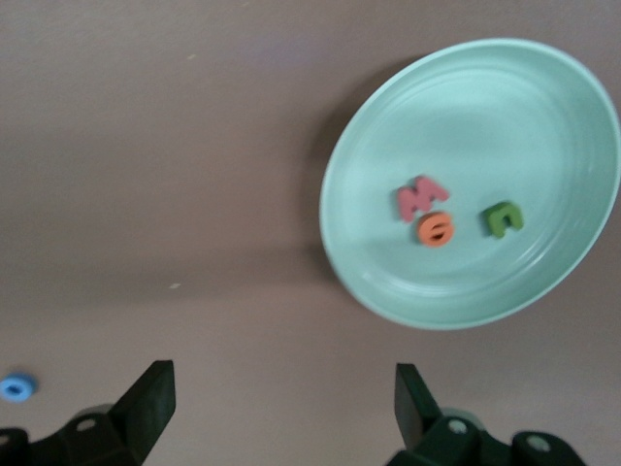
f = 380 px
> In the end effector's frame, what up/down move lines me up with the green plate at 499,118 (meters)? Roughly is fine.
up by 0.13
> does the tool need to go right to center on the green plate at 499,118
Yes.
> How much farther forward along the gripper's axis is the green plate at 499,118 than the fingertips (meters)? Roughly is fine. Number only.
0.09
